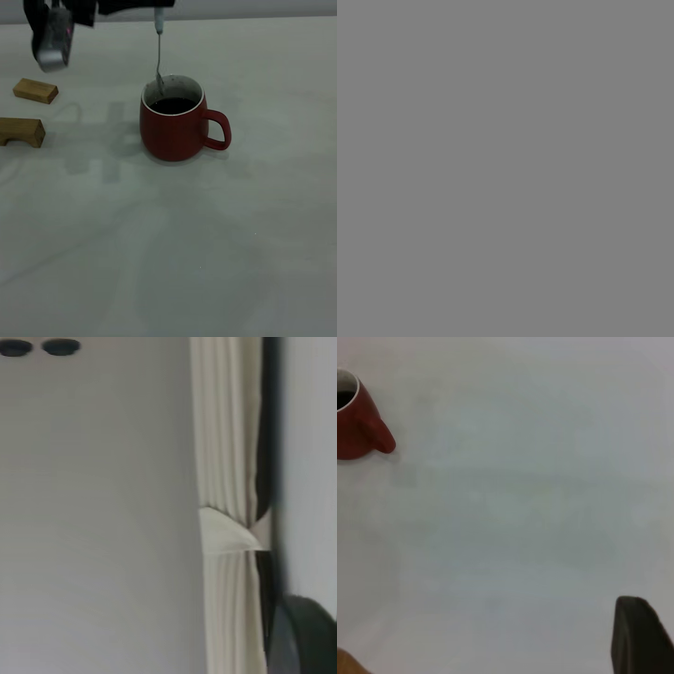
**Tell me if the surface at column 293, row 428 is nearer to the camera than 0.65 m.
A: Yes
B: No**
B

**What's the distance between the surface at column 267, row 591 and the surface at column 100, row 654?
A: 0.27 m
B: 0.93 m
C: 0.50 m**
C

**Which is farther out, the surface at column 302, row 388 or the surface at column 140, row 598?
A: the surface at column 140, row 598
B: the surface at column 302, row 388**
A

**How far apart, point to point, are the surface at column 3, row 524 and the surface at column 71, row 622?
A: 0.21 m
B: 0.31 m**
B

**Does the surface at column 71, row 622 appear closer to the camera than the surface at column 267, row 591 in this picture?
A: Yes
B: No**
B

